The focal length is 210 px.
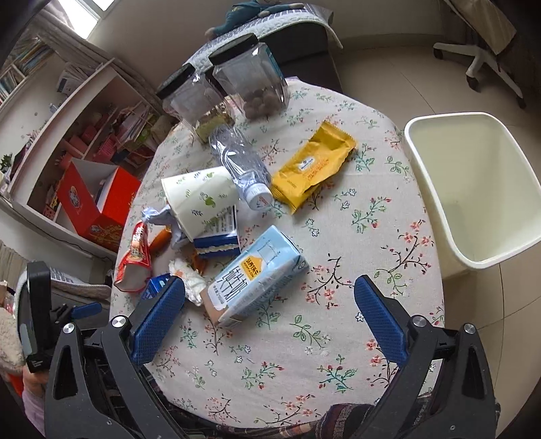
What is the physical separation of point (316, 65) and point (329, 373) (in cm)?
70.7

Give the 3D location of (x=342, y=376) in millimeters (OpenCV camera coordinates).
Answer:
(68, 147, 148)

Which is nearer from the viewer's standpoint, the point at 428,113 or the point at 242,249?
the point at 242,249

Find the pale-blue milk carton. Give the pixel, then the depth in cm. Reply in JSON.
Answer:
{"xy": [254, 275], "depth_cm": 19.9}

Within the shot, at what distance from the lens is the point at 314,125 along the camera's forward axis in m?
0.297

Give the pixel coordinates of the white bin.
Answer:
[473, 189]

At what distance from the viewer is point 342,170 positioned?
24.2 centimetres

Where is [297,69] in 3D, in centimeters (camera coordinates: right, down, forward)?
(8.0, -46.6, 51.3)

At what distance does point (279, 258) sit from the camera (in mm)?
195

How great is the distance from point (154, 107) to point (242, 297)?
1.457 metres

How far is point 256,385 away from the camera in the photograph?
175 millimetres

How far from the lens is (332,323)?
0.177 metres

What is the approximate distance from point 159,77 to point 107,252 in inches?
44.70

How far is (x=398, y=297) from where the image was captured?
158mm

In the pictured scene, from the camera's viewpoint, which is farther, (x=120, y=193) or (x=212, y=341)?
(x=120, y=193)

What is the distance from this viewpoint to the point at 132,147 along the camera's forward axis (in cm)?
107.0

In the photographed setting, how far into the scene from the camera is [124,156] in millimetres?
1144

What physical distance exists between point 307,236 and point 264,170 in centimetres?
10.2

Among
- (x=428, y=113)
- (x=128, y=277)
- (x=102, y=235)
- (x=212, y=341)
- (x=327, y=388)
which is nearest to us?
(x=327, y=388)
